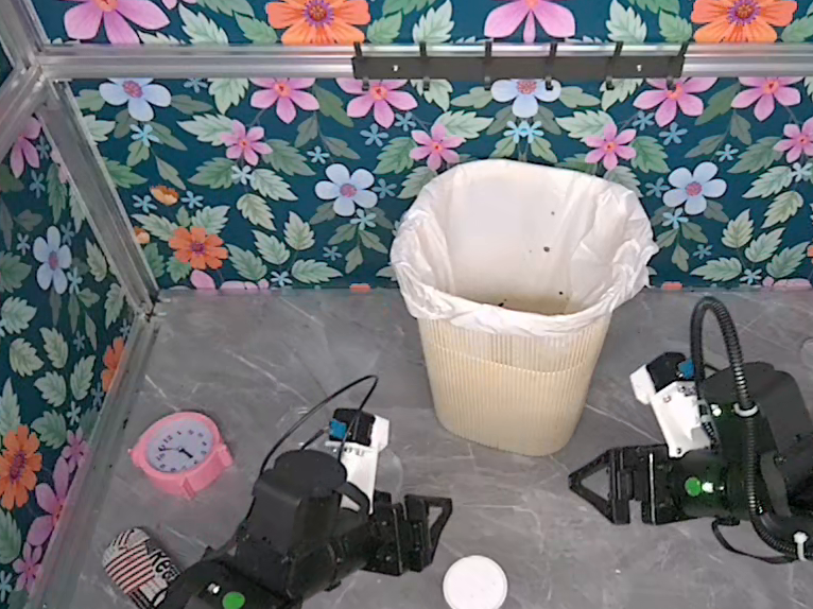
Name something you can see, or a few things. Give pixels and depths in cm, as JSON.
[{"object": "white plastic bin liner", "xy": [518, 247], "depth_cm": 99.3}]
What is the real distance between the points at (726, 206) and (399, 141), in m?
0.486
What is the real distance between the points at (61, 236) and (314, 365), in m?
0.378
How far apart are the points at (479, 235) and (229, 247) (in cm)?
43.4
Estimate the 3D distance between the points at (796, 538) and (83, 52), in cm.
95.5
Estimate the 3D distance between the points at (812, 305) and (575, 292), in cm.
47.7
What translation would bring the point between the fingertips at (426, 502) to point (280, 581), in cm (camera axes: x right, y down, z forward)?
-9.6, 2.4, -19.8
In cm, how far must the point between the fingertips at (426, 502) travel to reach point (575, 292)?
34.5
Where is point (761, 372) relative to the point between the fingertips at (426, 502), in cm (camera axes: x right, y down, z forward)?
26.5, -13.2, -19.4
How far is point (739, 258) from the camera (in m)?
1.221
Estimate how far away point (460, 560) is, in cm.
77.1
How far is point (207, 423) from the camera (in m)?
1.022
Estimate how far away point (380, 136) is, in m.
1.050
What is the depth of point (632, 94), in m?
1.005
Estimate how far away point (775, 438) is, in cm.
56.0
